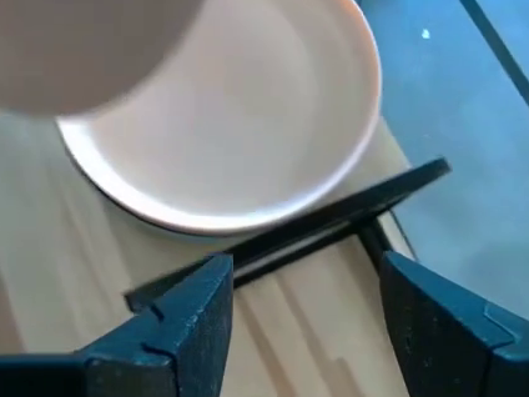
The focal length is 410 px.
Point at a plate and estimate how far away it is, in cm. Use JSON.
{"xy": [220, 150], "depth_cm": 23.7}
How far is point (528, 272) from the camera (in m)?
1.394
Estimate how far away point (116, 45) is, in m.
0.174
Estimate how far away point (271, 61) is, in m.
0.255
